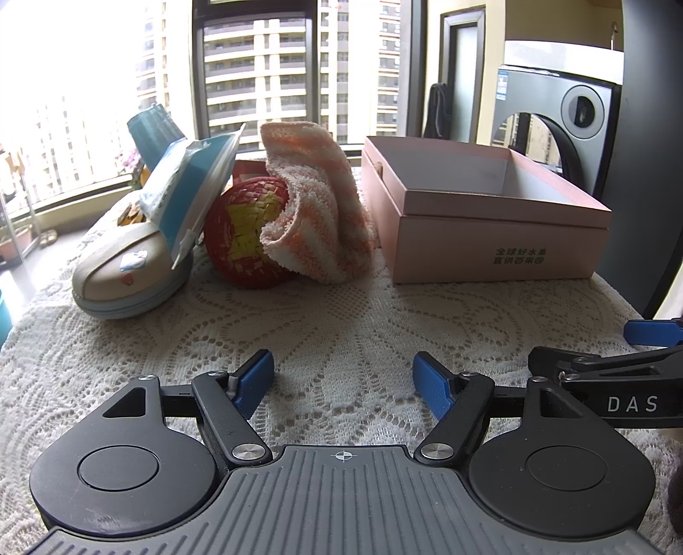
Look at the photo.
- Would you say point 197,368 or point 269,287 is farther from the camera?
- Point 269,287 lies farther out.
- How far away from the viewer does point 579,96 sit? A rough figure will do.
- Depth: 0.69 m.
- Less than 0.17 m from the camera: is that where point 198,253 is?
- no
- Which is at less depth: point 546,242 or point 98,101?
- I'd say point 546,242.
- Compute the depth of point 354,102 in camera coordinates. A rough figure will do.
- Estimated at 1.82 m.
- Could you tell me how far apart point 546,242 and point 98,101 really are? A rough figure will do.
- Around 2.33 m, point to point.
